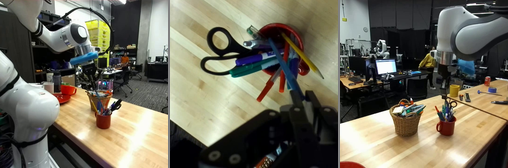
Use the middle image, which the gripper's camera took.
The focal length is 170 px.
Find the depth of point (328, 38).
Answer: 32 cm
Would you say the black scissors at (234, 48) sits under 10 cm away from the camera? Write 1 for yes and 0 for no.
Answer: 0
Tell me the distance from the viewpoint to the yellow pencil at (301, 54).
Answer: 26 cm
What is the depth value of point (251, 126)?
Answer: 10 cm
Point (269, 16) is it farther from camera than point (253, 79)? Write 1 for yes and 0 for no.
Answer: 0
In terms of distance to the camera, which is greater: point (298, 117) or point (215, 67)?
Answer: Point (215, 67)
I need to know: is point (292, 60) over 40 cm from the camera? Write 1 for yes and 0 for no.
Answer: 0
